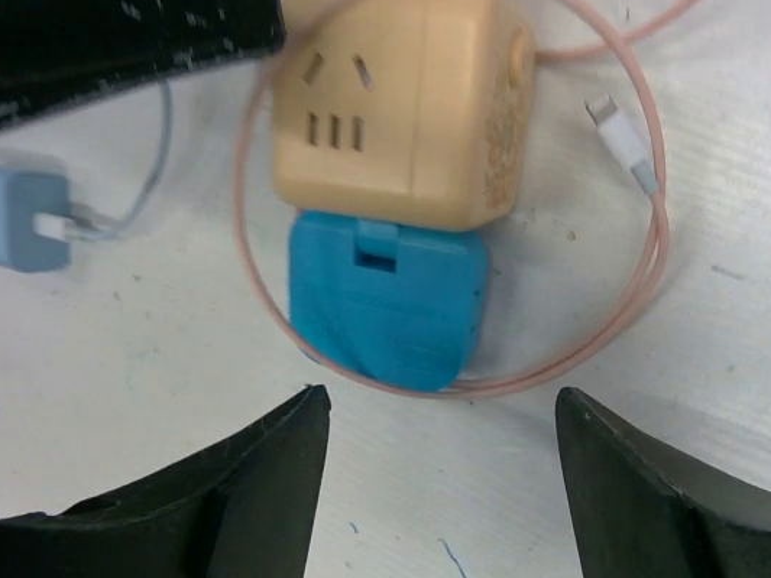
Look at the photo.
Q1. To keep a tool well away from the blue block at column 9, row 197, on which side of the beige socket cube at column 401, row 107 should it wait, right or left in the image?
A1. right

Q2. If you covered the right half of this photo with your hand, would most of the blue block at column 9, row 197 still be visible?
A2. yes

